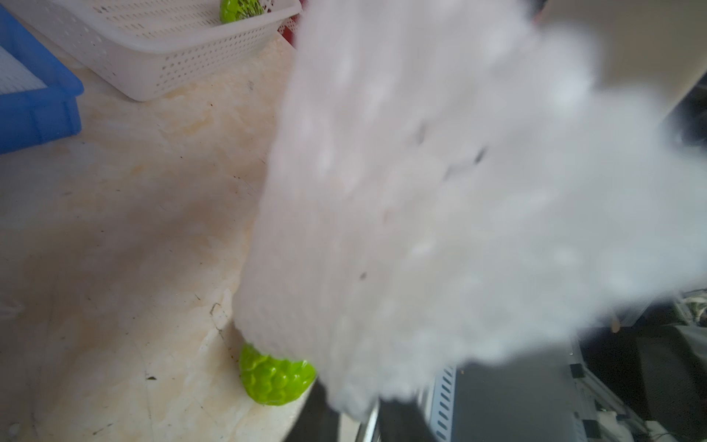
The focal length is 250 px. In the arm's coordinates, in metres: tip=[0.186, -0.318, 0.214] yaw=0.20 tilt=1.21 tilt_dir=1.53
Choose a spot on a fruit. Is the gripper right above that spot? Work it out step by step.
Fruit: at (276, 381)
Where the gripper would land: (248, 397)
Offset right in the picture ≈ 0.014 m
Offset up in the picture ≈ 0.009 m
Picture right, in the arm's axes = (cos(yaw), sin(yaw)) = (cos(0.20), sin(0.20)) = (0.980, 0.199)
Picture up, in the arm's axes = (-sin(yaw), cos(yaw)) = (-0.199, 0.980)
Move = offset right × picture right + offset up × picture up = 0.014 × (0.980, 0.199) + 0.009 × (-0.199, 0.980) = (0.012, 0.012) m
New position = tip + move = (0.186, -0.318) + (0.012, 0.012) = (0.198, -0.306) m
Length of the move = √(0.012² + 0.012²) = 0.017 m
Lined up (within 0.02 m)? 0.017 < 0.02, so yes
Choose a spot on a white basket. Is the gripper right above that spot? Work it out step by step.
White basket: at (151, 45)
Where the gripper would land: (248, 397)
Offset right in the picture ≈ -0.168 m
Offset up in the picture ≈ 0.236 m
Picture right, in the arm's axes = (cos(yaw), sin(yaw)) = (cos(0.20), sin(0.20)) = (0.980, 0.199)
Picture up, in the arm's axes = (-sin(yaw), cos(yaw)) = (-0.199, 0.980)
Move = offset right × picture right + offset up × picture up = -0.168 × (0.980, 0.199) + 0.236 × (-0.199, 0.980) = (-0.212, 0.198) m
New position = tip + move = (0.186, -0.318) + (-0.212, 0.198) = (-0.026, -0.120) m
Length of the move = √((-0.212)² + 0.198²) = 0.290 m
Lined up (within 0.02 m)? 0.290 ≥ 0.02, so no
